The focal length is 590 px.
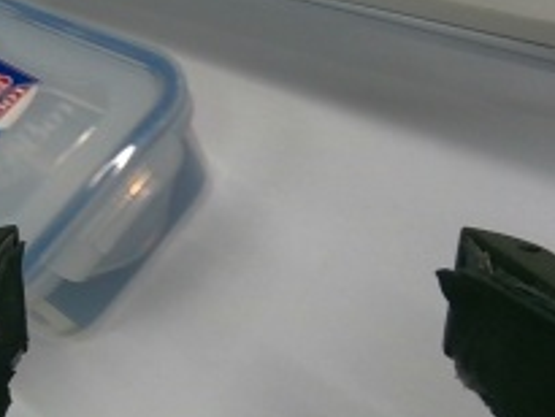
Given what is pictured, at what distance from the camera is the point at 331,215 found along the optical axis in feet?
0.64

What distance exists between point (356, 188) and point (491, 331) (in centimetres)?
11.3

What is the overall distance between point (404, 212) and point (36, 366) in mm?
128

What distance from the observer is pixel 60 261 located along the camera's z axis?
0.482 ft

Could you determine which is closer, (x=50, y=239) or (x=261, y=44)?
(x=50, y=239)

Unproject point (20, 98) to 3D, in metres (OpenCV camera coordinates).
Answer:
(-0.081, -0.035, 0.176)

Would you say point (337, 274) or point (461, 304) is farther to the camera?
point (337, 274)

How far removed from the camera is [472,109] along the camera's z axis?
0.21m

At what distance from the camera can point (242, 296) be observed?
18.4cm

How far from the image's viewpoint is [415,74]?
21.8 cm

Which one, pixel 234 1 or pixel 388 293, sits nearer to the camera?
pixel 388 293

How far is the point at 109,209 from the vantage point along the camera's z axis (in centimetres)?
15.5

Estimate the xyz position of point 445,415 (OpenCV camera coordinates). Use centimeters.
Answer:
(4.2, 5.3, 15.7)

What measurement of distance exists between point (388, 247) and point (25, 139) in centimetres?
11.3

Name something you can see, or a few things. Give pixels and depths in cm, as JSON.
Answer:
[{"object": "box", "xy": [17, 139], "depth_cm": 16.7}]

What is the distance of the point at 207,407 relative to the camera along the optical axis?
16.7cm

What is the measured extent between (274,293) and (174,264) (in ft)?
0.12

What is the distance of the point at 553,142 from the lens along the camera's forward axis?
19.4 cm
